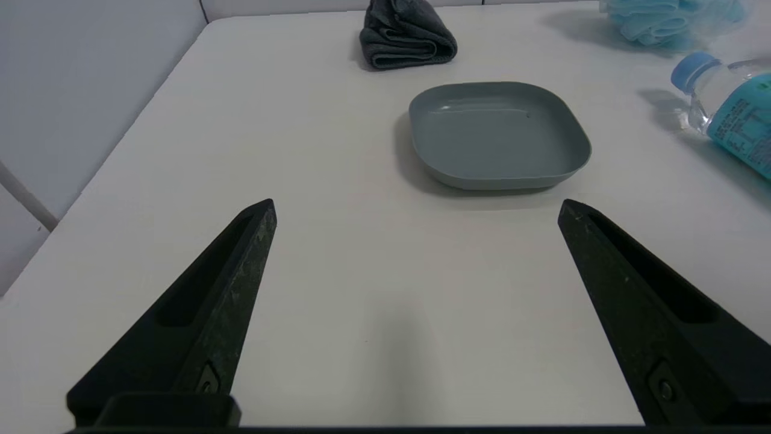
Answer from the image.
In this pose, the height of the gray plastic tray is 2.0 cm.
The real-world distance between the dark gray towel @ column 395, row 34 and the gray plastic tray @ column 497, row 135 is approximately 17.7 cm.
